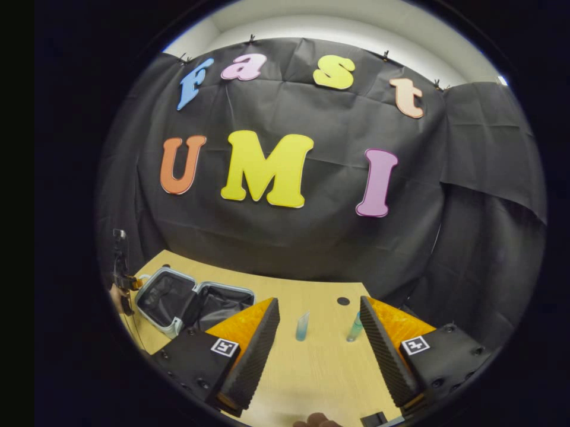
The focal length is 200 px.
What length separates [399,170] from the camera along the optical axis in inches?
28.95

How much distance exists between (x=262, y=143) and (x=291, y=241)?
490 millimetres

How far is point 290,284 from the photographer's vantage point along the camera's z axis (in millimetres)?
846

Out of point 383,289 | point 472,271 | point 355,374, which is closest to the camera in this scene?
point 355,374

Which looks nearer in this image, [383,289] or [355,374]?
[355,374]

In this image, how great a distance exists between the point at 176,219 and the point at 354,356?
103.4cm

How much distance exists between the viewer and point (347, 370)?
1.191ft

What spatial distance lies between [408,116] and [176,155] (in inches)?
45.10

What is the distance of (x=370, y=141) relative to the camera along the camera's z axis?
723 mm

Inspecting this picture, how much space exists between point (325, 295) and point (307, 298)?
3.38 inches

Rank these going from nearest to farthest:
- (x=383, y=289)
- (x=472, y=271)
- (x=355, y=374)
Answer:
(x=355, y=374)
(x=472, y=271)
(x=383, y=289)

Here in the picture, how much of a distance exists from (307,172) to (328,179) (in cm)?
9.1

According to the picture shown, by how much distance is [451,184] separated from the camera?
0.722 metres

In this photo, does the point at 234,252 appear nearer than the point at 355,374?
No

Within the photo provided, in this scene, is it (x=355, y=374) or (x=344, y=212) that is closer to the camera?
(x=355, y=374)

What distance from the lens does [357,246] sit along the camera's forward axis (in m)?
0.823

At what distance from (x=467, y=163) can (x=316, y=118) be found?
0.766 m

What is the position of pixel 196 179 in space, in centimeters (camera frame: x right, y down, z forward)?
(-42.4, -19.0, 85.3)

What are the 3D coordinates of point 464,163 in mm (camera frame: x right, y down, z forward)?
(853, -316, 629)

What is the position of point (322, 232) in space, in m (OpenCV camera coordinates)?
(0.158, 0.087, 0.804)

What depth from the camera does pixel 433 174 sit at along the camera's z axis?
75.1 cm

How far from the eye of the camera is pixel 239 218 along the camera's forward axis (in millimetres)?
848

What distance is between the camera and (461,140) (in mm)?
628
